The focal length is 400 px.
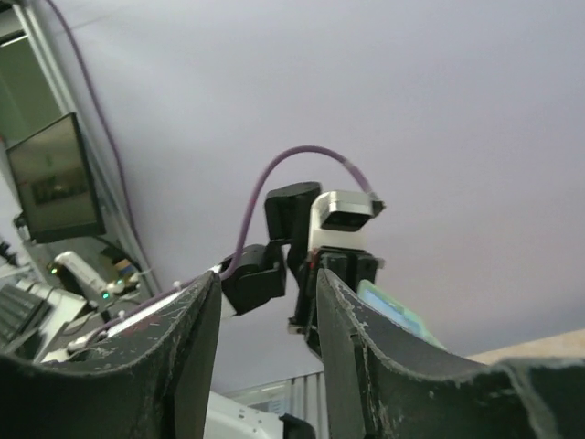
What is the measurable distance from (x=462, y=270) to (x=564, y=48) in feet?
1.442

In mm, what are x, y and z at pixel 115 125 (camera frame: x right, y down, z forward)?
(-341, -181, 749)

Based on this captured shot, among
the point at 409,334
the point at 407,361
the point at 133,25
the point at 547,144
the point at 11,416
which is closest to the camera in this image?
the point at 11,416

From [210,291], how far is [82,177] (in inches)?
24.24

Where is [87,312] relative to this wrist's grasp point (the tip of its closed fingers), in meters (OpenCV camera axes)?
(-0.313, 0.124, 0.457)

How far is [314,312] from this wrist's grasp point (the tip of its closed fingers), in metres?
0.244

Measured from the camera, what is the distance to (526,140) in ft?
2.452

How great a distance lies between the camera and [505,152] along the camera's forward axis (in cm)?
75.4

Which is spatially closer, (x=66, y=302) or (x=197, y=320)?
(x=197, y=320)

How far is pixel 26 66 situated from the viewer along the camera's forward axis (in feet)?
9.729

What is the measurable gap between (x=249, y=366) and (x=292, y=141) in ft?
1.718

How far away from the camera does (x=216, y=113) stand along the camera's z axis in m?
0.739

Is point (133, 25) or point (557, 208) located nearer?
point (133, 25)

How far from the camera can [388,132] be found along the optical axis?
0.746 meters

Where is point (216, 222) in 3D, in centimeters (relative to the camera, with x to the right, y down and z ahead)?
(-15.6, 0.7, 80.2)

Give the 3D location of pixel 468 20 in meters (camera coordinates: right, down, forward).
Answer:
(0.304, -0.344, 0.689)

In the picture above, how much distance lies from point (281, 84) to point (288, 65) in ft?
0.114

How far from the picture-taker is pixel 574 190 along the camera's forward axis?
2.536 feet

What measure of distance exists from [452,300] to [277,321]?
37.9 cm

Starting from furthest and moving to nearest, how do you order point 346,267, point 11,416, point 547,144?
point 547,144 → point 346,267 → point 11,416

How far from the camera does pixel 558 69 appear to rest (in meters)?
0.710

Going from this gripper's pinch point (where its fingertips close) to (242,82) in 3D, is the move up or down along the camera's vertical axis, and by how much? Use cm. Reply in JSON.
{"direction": "up", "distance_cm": 27.2}

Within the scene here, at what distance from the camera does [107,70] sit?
2.367 feet

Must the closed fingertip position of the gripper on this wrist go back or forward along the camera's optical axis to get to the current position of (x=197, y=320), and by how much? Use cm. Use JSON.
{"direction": "back", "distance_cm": 4.9}

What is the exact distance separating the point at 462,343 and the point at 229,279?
25.08 inches

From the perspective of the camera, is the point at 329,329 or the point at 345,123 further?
the point at 345,123

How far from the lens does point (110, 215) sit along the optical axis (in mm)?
789
